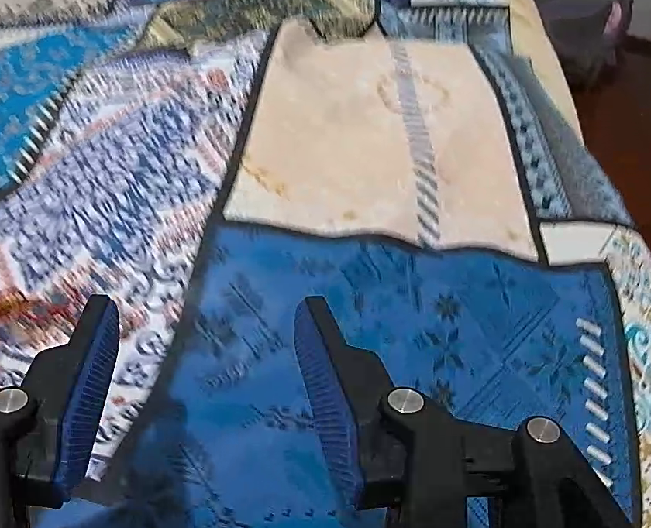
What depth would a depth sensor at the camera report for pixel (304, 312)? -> 11.8 centimeters.
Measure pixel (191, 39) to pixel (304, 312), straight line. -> 38.4 centimeters.
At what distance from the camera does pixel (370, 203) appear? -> 23.8 centimeters.
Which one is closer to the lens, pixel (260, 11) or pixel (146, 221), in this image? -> Pixel (146, 221).
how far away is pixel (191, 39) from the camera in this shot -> 40.6 centimeters.
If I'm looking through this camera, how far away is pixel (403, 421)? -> 8.0 centimeters.
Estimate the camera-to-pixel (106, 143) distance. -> 23.4 centimeters.
